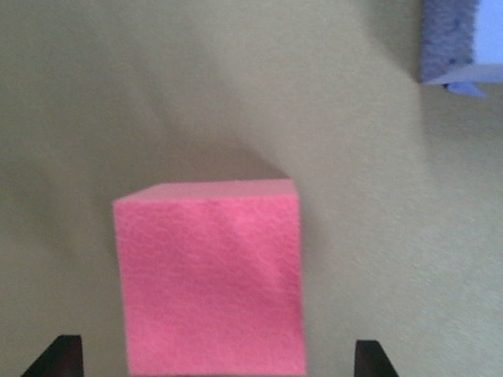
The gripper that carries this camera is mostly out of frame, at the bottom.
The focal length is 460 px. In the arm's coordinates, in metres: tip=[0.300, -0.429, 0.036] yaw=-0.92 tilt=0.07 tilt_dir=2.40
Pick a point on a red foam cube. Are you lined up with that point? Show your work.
Red foam cube: pixel (212, 279)
Where the gripper would land: (219, 363)
Error right in the picture: about 0.000 m
Error up in the picture: about 0.035 m
Picture right, in the arm's axes = (cos(yaw), sin(yaw)) = (cos(-0.92), sin(-0.92)) = (0.606, -0.796)
Picture up, in the arm's axes = (-sin(yaw), cos(yaw)) = (0.796, 0.606)
Move = error right * picture right + error up * picture up = 0.000 * (0.606, -0.796) + 0.035 * (0.796, 0.606) = (0.028, 0.021) m
Goal = tip + move = (0.300, -0.429) + (0.028, 0.021) = (0.328, -0.408) m
Length of the move = sqrt(0.028^2 + 0.021^2) = 0.035 m
Lined up (within 0.02 m)? 0.035 >= 0.02, so no
